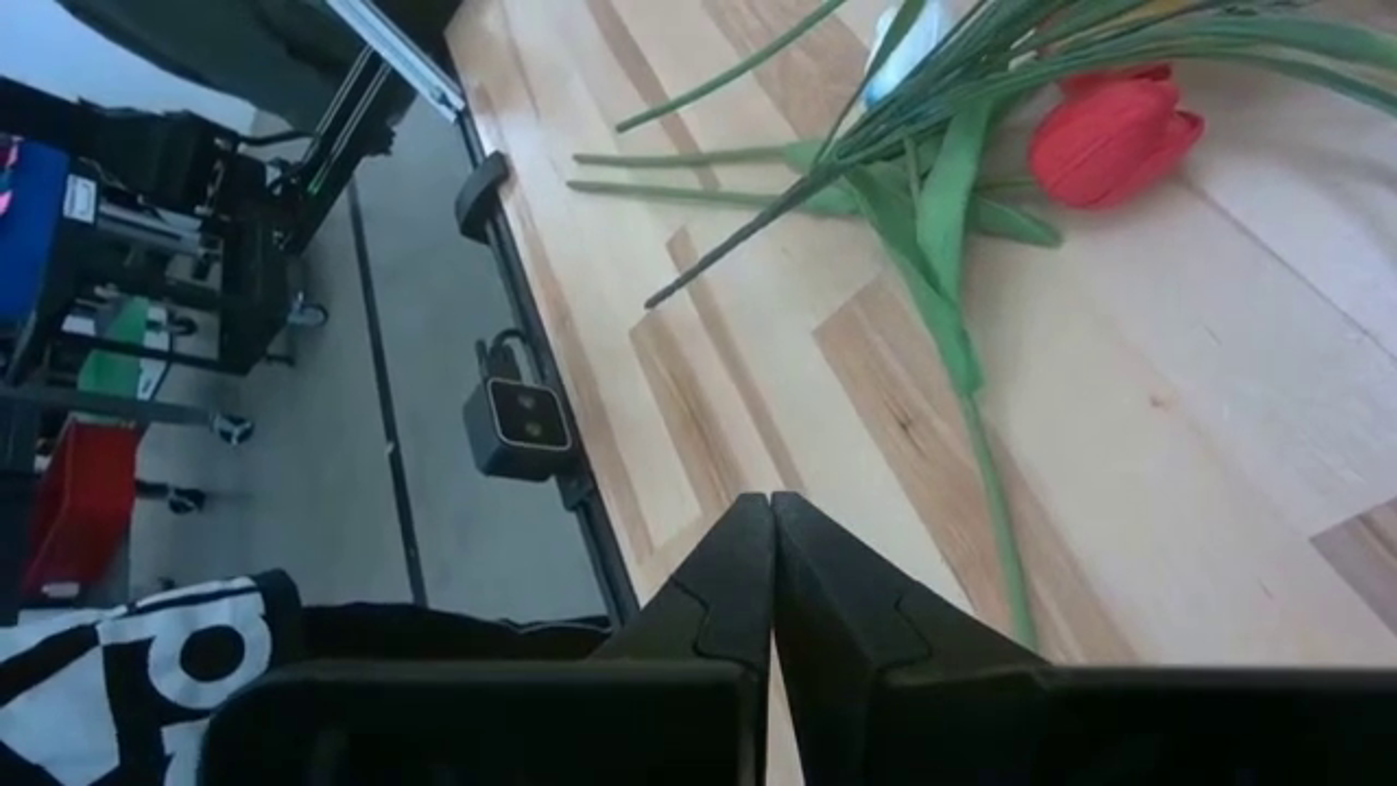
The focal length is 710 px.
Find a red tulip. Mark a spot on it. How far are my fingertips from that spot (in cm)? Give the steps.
Where the fingertips would meet: at (769, 517), depth ≈ 10.9 cm
Red tulip: at (1114, 132), depth ≈ 21.2 cm
Forward = object depth - fingertip depth = 21.2 - 10.9 = 10.3 cm
Right of the fingertips ≈ 11.4 cm
Down from the fingertips ≈ -9.8 cm
Distance = √(forward² + right² + down²) = √(10.3² + 11.4² + (-9.8)²) = 18.2 cm
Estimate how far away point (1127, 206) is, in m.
0.234
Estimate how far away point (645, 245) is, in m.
0.386
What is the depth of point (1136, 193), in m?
0.232
